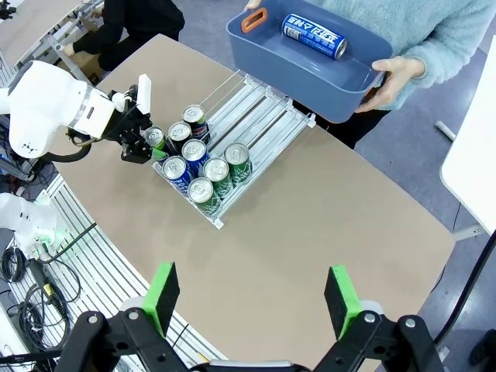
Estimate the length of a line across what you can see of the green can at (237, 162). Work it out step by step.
Real size ≈ 4.4 cm
Endpoints: (229, 165), (249, 159)
Size in pixels = √((249 - 229)² + (165 - 159)²) = 21 px
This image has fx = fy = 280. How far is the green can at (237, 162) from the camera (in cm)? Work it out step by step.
Distance = focal length × real size / size in pixels = 280 × 4.4 / 21 = 58.7 cm
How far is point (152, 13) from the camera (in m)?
1.275
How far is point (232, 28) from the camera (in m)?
0.488
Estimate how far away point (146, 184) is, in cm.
70.5
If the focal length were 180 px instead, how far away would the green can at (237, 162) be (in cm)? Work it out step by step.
Distance = focal length × real size / size in pixels = 180 × 4.4 / 21 = 37.7 cm
